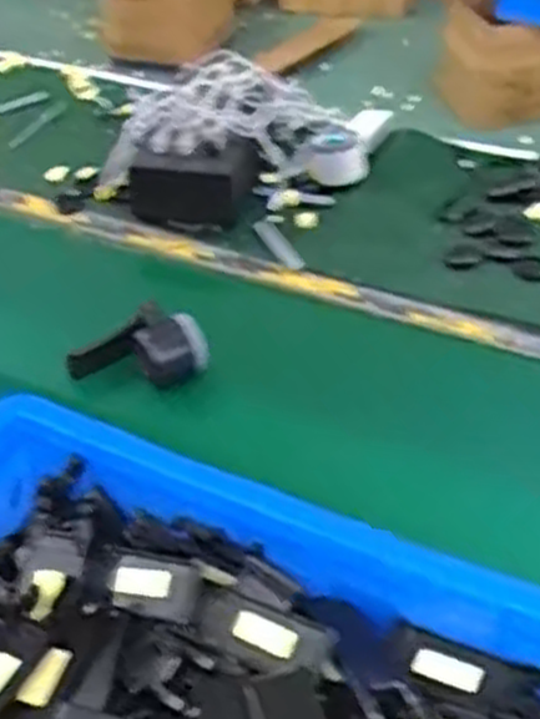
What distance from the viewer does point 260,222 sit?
1136 mm

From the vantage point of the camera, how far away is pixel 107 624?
25.44 inches

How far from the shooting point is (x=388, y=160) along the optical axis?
1.18m

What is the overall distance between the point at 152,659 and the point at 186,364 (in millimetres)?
361

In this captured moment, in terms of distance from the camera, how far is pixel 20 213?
1.31 meters

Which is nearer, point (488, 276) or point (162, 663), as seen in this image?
point (162, 663)

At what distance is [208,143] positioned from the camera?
1.14 m

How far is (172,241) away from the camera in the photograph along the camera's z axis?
1.13m

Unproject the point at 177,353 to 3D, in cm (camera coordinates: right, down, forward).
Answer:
(-8.9, -0.7, 94.4)

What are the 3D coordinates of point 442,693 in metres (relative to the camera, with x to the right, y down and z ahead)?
(0.105, 0.203, 0.632)

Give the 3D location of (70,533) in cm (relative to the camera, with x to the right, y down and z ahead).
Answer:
(-13.6, 11.7, 67.4)

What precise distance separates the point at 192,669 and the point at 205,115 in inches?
27.01

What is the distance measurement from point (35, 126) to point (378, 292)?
23.95 inches

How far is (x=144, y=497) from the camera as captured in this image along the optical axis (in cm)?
72.8

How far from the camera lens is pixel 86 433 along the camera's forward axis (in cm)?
75.7

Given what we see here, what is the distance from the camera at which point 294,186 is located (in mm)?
1207

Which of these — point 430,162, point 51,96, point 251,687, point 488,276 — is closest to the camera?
point 251,687

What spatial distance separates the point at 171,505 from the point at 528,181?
66.0 centimetres

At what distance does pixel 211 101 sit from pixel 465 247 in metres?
0.36

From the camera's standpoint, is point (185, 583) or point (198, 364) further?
point (198, 364)

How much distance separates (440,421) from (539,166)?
0.36 metres

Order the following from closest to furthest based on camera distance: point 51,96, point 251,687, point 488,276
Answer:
point 251,687 → point 488,276 → point 51,96

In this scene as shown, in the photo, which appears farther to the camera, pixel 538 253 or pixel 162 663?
pixel 538 253
